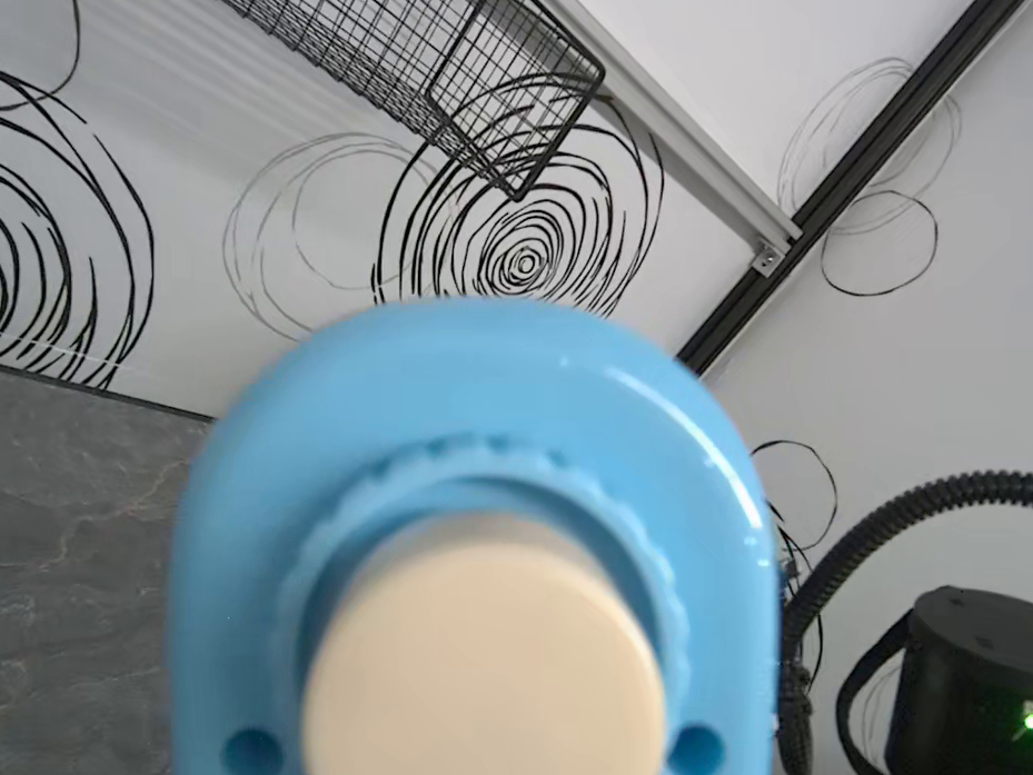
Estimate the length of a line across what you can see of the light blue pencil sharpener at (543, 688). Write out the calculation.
Actual size ≈ 5.8 cm
Opposite edges: (172, 688), (773, 688)
Apparent size = 773 − 172 = 601 px
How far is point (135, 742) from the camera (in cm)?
39.4
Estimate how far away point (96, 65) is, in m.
0.481
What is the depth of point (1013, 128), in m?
0.764
